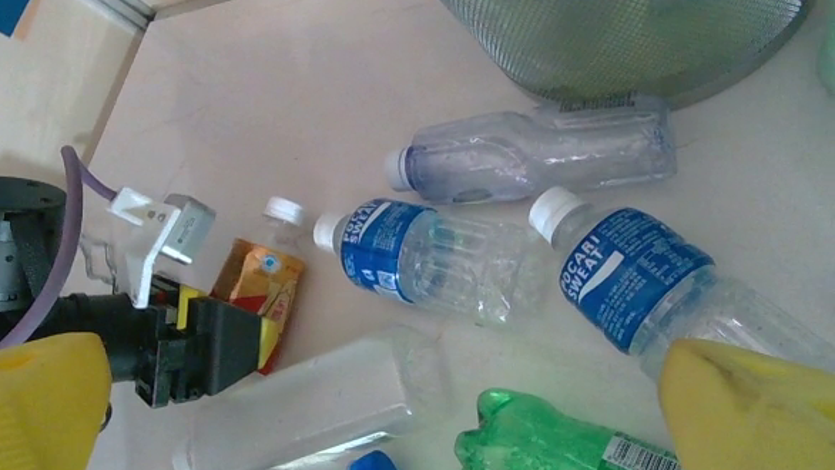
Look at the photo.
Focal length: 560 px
**Question:** In the camera's view, which way, left or right, should the blue-labelled bottle at (485, 271) be pushed to move it toward the gripper?
**Answer:** left

**Question:** If the gripper slid straight sideways into the green bottle at (532, 455), which side of the green bottle at (532, 455), as the camera sees it, would take the hit, right or left?
**Answer:** left

